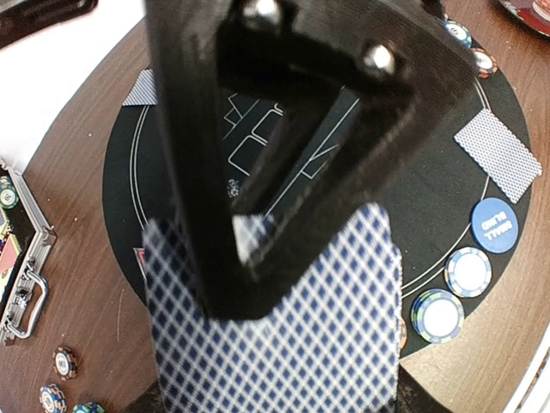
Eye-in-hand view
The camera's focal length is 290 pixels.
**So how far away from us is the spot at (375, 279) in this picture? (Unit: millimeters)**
70 millimeters

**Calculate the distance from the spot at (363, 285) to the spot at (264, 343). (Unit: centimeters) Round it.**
3 centimeters

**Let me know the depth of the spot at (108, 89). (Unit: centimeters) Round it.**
35 centimeters

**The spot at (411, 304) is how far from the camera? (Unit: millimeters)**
203 millimeters

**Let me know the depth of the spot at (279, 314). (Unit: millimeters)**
68 millimeters

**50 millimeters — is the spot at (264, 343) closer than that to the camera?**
no

